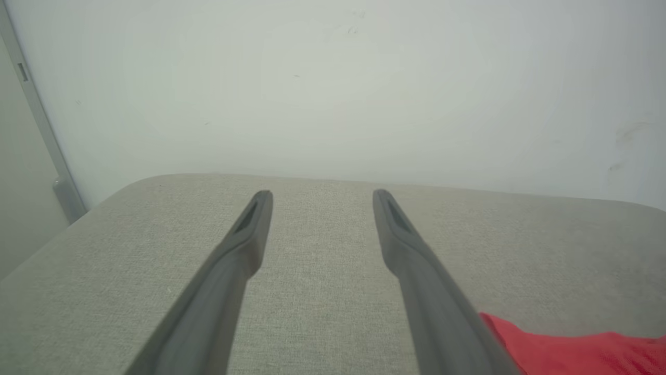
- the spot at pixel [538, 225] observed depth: 0.378 m
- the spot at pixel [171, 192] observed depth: 0.406 m
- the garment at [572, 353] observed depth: 0.209 m
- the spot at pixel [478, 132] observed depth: 0.603 m
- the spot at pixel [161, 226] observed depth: 0.327 m
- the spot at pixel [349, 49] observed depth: 0.524 m
